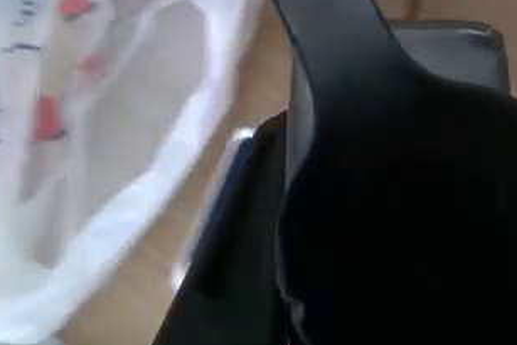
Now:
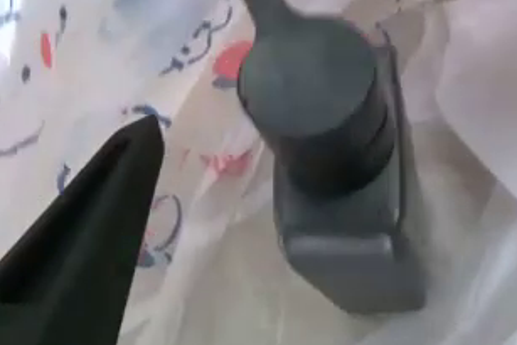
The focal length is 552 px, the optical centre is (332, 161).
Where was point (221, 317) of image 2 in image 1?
[111, 145]
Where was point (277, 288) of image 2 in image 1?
[137, 120]
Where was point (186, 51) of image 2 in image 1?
[30, 4]
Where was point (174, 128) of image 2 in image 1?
[49, 53]
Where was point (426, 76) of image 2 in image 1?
out of view
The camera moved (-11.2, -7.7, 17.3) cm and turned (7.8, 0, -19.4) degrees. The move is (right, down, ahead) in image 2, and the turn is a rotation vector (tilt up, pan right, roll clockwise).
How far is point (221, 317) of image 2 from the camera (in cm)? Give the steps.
In image 1: (111, 145)
Lens distortion: small
Corrected for the turn = (111, 145) rotated by (-7.8, 0, 19.4) degrees = (117, 146)
Shift in y = 146 − 317 = -171 px
Pixels from centre = 146 − 161 = -15 px
Depth = (focal length × move down − pixels from centre × move ahead) / shift = (552 × (-7.7) − (-15) × 17.3) / (-171) = (-4250.4 − (-259.5)) / (-171) = -3990.9 / (-171) = 23.3 cm
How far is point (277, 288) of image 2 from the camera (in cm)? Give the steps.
In image 1: (137, 120)
Lens distortion: small
Corrected for the turn = (137, 120) rotated by (-7.8, 0, 19.4) degrees = (151, 132)
Shift in y = 132 − 288 = -156 px
Pixels from centre = 132 − 161 = -29 px
Depth = (focal length × move down − pixels from centre × move ahead) / shift = (552 × (-7.7) − (-29) × 17.3) / (-156) = (-4250.4 − (-501.7)) / (-156) = -3748.7 / (-156) = 24.0 cm
